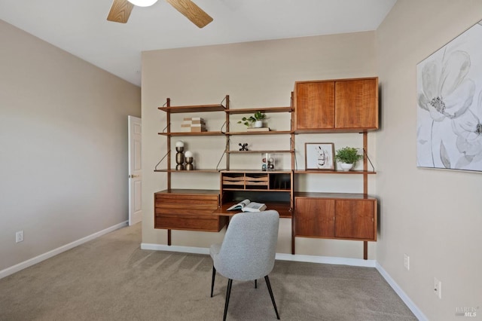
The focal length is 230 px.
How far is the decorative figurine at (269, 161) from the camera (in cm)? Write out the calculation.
Edges: (266, 152), (266, 171)
Real span: about 21.7 cm
Apparent span = 171 - 152 = 19 px
Depth = focal length * real span / apparent span = 230 * 21.7 / 19 = 262.7 cm
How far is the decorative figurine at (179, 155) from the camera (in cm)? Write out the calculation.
Edges: (180, 140), (180, 170)
Real span: about 38.6 cm
Apparent span = 170 - 140 = 30 px
Depth = focal length * real span / apparent span = 230 * 38.6 / 30 = 295.9 cm
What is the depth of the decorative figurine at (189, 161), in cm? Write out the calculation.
Edges: (188, 150), (189, 170)
Real span: about 25.7 cm
Apparent span = sqrt((189 - 188)^2 + (170 - 150)^2) = 20 px
Depth = focal length * real span / apparent span = 230 * 25.7 / 20 = 295.6 cm
